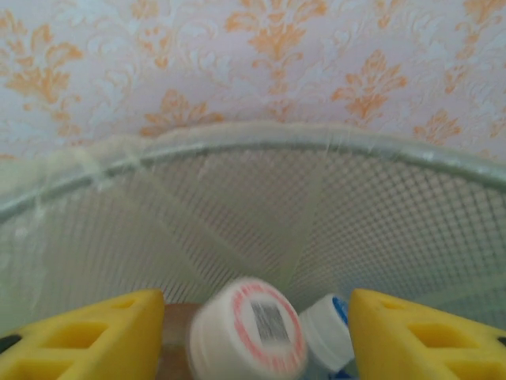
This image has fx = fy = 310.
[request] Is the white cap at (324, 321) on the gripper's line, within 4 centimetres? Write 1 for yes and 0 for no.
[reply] 0
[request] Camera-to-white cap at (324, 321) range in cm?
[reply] ~15.1 centimetres.
